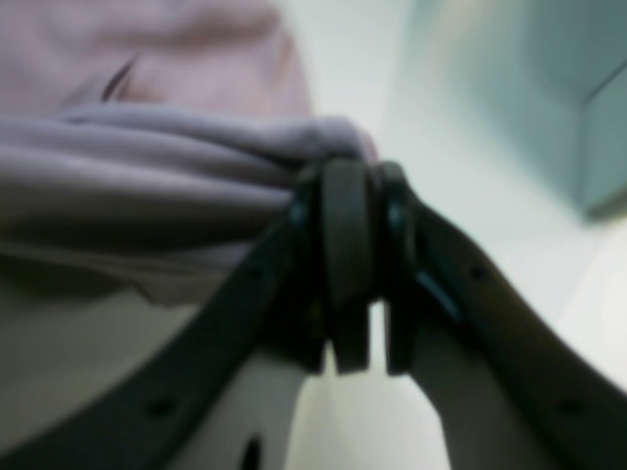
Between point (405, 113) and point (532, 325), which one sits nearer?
point (532, 325)

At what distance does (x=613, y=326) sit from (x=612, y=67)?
191 mm

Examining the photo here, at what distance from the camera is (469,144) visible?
1.140 ft

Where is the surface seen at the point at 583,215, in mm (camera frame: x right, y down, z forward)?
(199, -14, 349)

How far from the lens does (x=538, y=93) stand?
38.0 cm

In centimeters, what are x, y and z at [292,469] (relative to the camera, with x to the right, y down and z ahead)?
(-1.0, 11.8, 25.4)

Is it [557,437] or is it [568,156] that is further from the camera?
[568,156]

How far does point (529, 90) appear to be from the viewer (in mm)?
379

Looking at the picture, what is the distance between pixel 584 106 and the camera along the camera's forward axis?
1.242ft

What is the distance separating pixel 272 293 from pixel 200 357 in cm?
1.6

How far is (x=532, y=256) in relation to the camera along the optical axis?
329 millimetres

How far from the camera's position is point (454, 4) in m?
0.389

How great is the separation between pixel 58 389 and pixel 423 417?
0.592 ft

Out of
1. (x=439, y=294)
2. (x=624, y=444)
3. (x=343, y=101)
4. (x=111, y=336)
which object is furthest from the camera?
(x=343, y=101)

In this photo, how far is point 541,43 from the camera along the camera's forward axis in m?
0.399

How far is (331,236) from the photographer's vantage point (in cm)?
9.5

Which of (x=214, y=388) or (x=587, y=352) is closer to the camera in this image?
(x=214, y=388)

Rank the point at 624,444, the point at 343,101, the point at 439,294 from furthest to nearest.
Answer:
the point at 343,101
the point at 439,294
the point at 624,444

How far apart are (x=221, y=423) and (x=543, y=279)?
310mm

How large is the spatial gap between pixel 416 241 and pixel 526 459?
0.043m

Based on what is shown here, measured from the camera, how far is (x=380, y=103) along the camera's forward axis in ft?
1.118

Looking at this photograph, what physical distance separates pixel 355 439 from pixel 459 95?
0.247 m

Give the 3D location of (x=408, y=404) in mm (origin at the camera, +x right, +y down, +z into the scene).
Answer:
(54, 95, 277)
